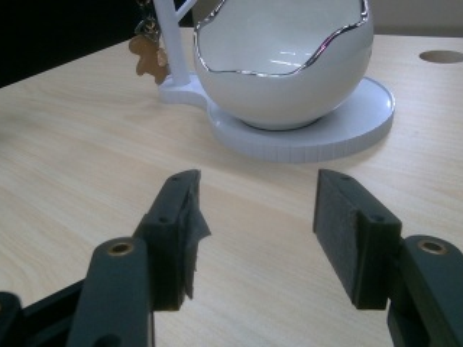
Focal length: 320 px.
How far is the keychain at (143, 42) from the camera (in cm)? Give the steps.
True size ≈ 3.4 cm
Edges: (128, 47), (159, 39)
Size in the image = √((159 − 128)² + (47 − 39)²) = 32 px
Depth = focal length × true size ÷ size in the image = 320 × 3.4 ÷ 32 = 34.0 cm
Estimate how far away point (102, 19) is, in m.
0.75
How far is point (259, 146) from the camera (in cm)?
24.2
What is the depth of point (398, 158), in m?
0.23
